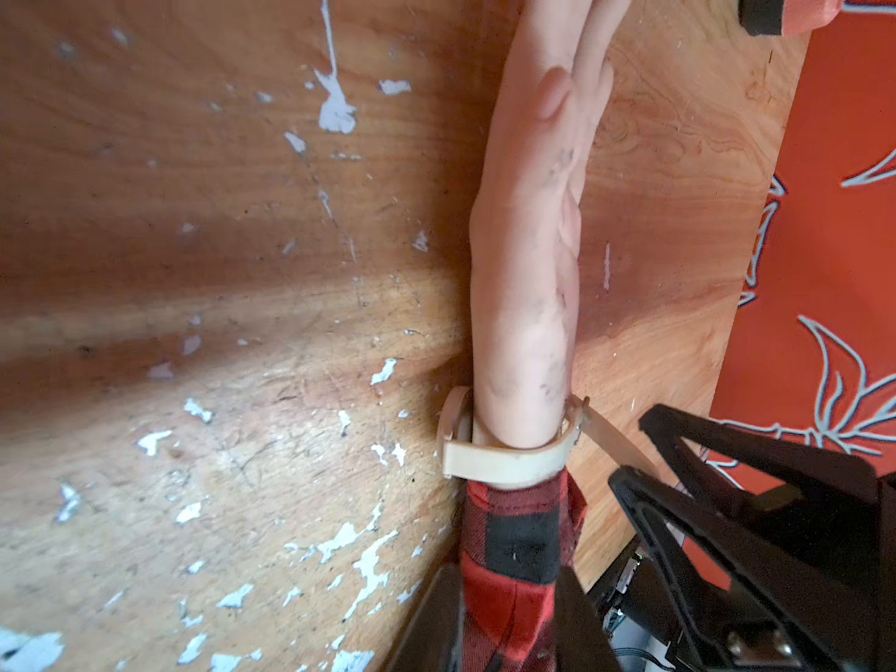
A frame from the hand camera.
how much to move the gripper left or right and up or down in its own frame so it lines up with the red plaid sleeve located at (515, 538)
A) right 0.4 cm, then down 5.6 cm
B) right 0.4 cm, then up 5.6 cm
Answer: A
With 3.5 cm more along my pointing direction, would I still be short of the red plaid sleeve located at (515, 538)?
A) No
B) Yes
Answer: B
